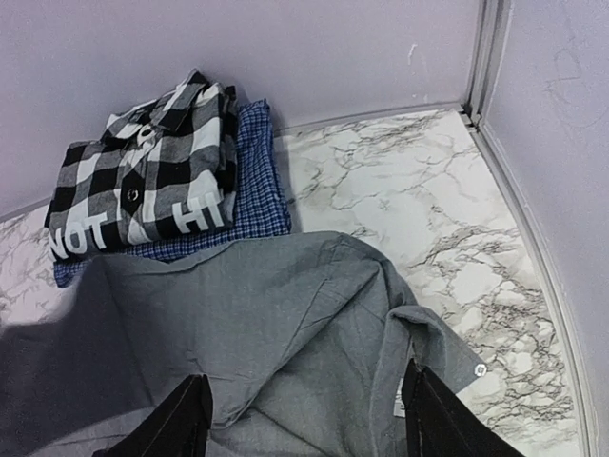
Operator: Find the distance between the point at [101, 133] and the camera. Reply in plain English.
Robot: Its depth is about 0.440 m.
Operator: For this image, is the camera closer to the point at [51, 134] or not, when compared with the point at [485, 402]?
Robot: no
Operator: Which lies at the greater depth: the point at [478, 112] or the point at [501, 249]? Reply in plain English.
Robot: The point at [478, 112] is farther.
